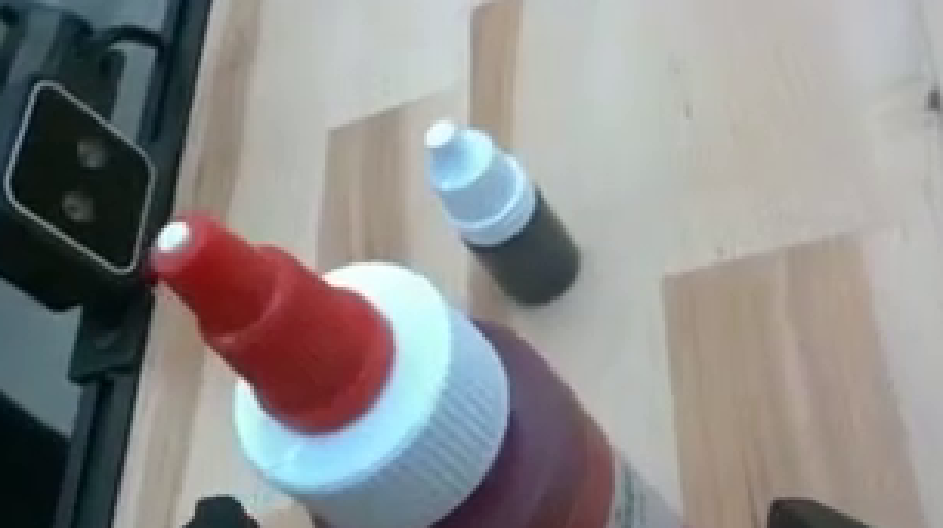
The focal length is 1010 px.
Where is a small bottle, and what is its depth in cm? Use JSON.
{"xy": [511, 230], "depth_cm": 19.7}
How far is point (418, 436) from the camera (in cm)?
10.0
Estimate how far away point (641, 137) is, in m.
0.225
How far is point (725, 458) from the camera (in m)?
0.182
